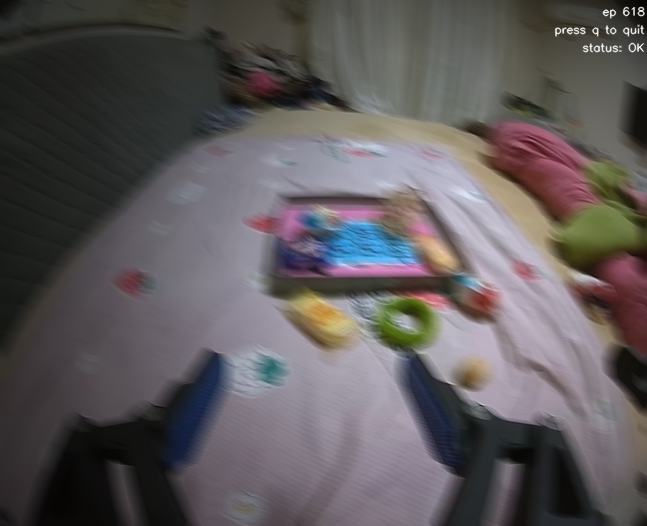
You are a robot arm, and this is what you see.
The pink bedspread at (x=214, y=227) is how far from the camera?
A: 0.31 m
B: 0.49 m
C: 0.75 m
B
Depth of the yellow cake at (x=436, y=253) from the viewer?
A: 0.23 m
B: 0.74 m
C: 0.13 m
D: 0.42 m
D
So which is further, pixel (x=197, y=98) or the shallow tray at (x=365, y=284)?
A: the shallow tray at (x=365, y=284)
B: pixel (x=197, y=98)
B
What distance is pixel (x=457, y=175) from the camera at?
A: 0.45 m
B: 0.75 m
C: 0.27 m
B
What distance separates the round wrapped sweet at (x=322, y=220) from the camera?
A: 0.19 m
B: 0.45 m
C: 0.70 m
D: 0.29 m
B
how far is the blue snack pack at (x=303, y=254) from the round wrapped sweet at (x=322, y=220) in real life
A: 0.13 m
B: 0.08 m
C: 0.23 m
B
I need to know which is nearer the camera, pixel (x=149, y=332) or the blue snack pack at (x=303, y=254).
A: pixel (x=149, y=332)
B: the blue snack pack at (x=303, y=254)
A
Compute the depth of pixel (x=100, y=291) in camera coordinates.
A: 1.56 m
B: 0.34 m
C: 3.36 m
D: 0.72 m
B
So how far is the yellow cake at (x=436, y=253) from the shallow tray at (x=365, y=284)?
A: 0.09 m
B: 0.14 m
B
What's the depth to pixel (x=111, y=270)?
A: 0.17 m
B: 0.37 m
B
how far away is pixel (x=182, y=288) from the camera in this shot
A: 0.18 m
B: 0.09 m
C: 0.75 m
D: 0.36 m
D
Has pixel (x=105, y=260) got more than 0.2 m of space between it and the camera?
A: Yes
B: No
A
